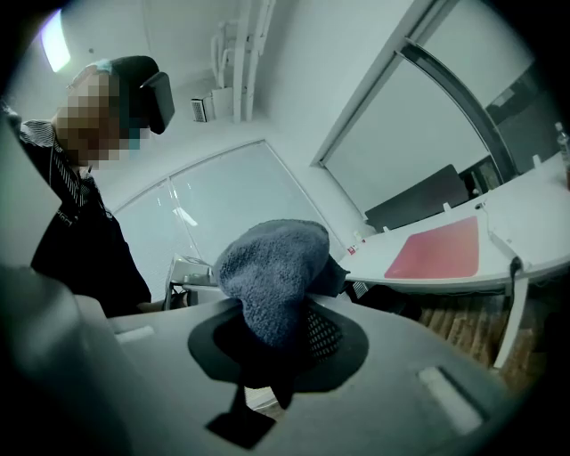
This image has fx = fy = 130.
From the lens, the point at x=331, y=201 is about 137.9 cm away.
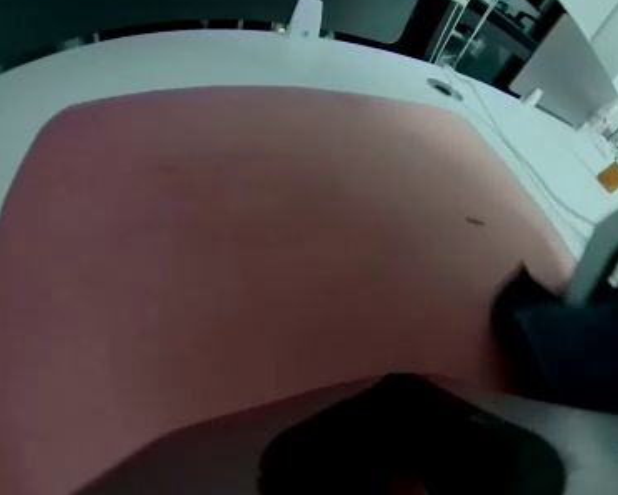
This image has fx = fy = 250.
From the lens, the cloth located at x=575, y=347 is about 7.2 cm away.
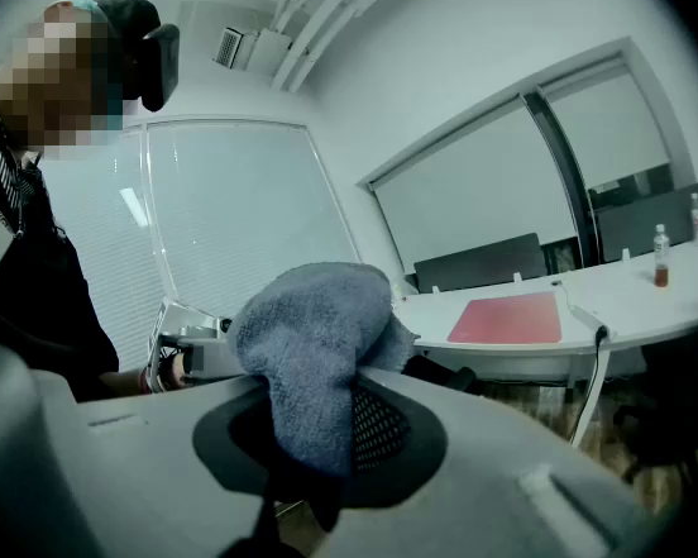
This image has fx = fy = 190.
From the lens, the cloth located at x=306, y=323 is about 8.8 cm away.
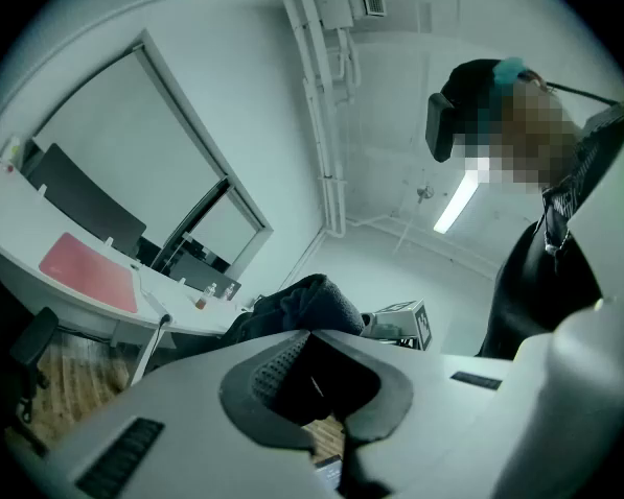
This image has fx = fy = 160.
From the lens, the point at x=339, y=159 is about 171.0 cm away.
